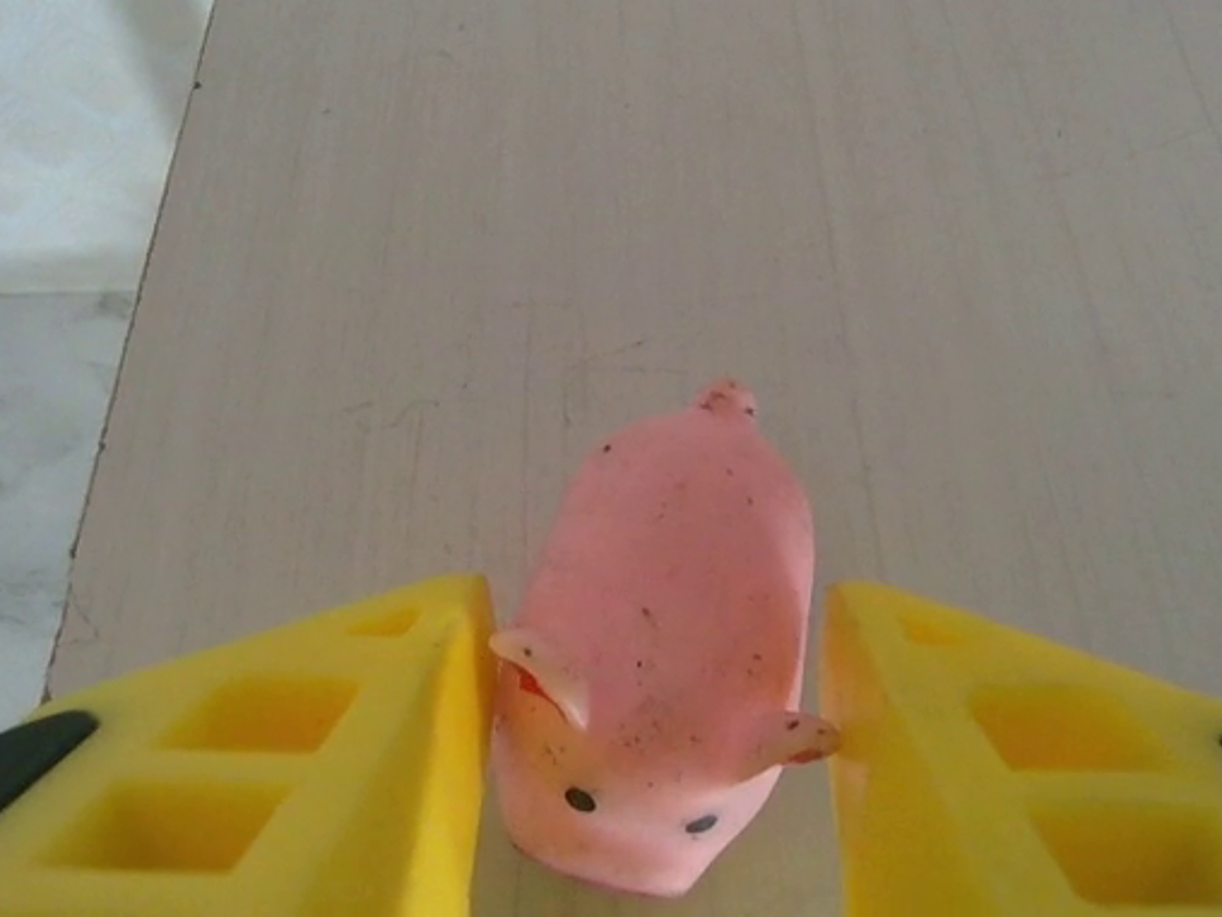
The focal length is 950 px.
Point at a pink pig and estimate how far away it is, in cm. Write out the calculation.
Position in the image: (653, 651)
Edges: (505, 662), (806, 625)
Span in the image = √((806 − 505)² + (662 − 625)²) = 303 px
Actual span ≈ 2.8 cm
Distance = focal length × actual span / span in the image = 950 × 2.8 / 303 = 8.8 cm
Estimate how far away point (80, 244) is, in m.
0.45
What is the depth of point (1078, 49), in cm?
17.8
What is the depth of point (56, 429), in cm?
44.9
